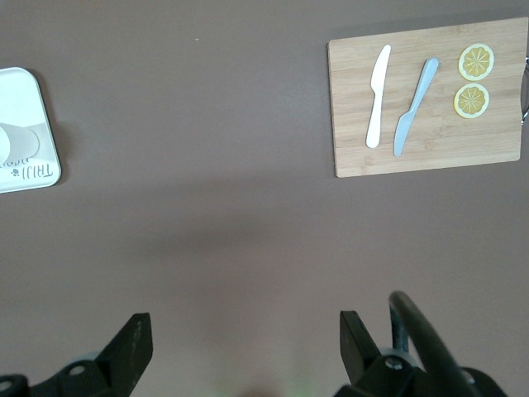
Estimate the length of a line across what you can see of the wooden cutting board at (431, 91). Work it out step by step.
Actual span ≈ 23.7 cm
Endpoints: (425, 30), (439, 167)
Apparent span = √((439 − 425)² + (167 − 30)²) = 138 px
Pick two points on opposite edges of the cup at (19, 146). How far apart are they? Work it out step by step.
Actual span ≈ 5.9 cm
Endpoints: (19, 126), (19, 159)
Apparent span = 159 − 126 = 33 px
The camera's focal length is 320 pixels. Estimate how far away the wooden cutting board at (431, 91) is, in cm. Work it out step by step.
Depth = focal length × actual span ÷ apparent span = 320 × 23.7 ÷ 138 = 55.0 cm
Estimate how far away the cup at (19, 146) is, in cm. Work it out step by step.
Depth = focal length × actual span ÷ apparent span = 320 × 5.9 ÷ 33 = 57.2 cm
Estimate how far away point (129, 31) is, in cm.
56.4
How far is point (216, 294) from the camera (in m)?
0.66
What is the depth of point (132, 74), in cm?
57.8
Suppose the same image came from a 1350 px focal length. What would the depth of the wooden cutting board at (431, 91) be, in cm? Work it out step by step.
Depth = focal length × actual span ÷ apparent span = 1350 × 23.7 ÷ 138 = 231.8 cm
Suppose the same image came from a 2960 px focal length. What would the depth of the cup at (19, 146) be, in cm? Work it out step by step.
Depth = focal length × actual span ÷ apparent span = 2960 × 5.9 ÷ 33 = 529.2 cm
